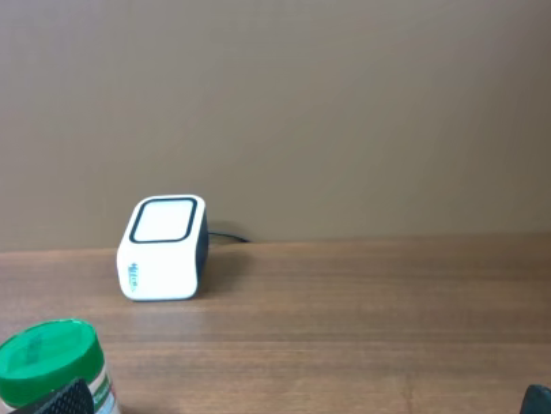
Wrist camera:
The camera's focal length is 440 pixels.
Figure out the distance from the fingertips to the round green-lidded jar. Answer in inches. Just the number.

10.2

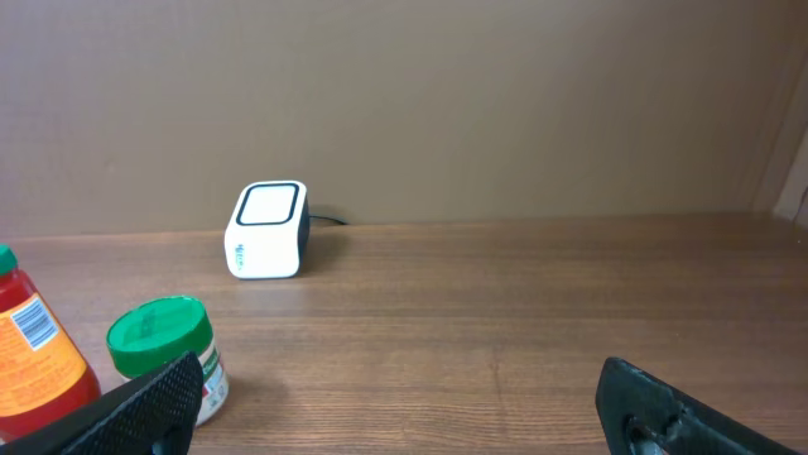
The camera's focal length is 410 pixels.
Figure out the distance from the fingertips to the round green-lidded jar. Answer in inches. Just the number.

10.2

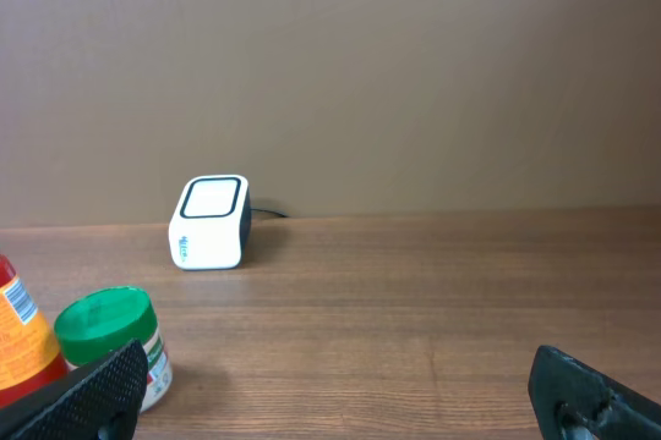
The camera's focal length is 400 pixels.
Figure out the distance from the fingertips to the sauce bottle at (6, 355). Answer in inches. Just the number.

11.8

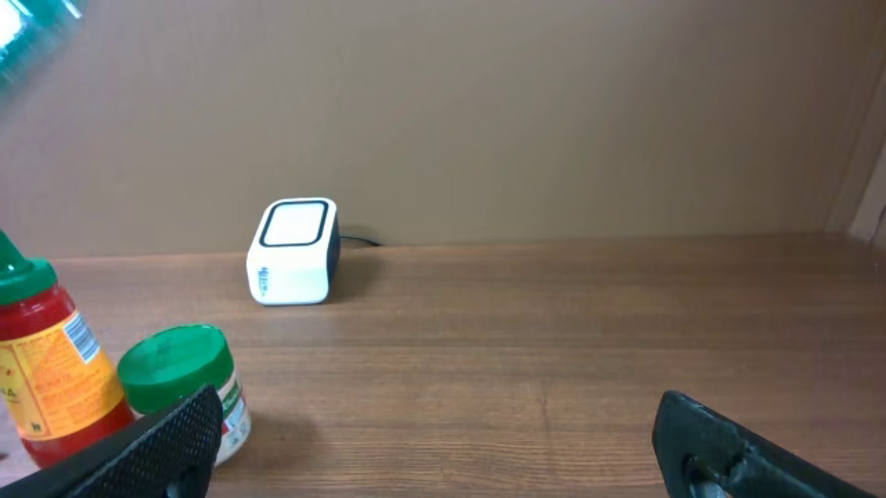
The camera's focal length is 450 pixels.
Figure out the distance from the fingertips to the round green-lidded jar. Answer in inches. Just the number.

10.2

